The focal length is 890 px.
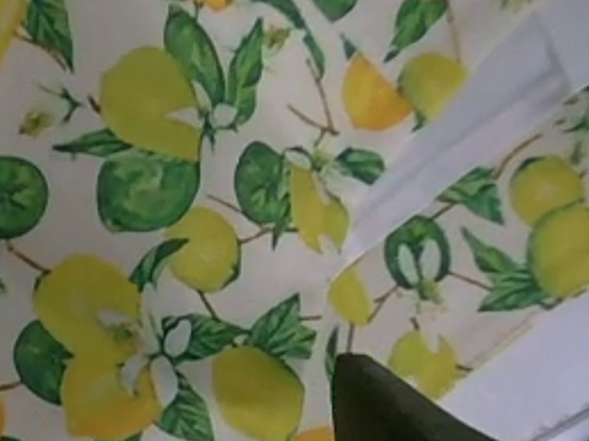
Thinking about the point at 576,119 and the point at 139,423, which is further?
the point at 576,119

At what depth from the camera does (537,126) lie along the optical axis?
0.819ft

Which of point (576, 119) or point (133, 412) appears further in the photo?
point (576, 119)

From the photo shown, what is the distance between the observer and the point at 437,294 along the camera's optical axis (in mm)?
248

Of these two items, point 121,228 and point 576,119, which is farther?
point 576,119

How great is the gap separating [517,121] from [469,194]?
0.023m

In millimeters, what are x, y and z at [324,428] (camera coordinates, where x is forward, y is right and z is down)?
(231, 7, 54)

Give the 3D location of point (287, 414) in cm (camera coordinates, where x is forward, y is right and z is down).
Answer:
(22.5, -0.2, 4.9)

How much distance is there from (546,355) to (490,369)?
1.8cm

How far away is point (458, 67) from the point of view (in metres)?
0.237

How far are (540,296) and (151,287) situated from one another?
114 millimetres

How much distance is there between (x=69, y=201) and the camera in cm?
19.7

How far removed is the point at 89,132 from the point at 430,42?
9.1 centimetres

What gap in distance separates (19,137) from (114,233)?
31 mm

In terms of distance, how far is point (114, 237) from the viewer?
0.201 metres

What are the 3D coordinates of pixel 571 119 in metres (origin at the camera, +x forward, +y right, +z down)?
(0.253, 0.073, -0.027)

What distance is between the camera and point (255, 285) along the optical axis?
21.4 centimetres

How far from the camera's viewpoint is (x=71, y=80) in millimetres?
192

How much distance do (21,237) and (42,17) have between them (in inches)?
1.95

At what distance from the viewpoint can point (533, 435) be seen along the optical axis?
270 millimetres

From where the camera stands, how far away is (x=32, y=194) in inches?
7.69
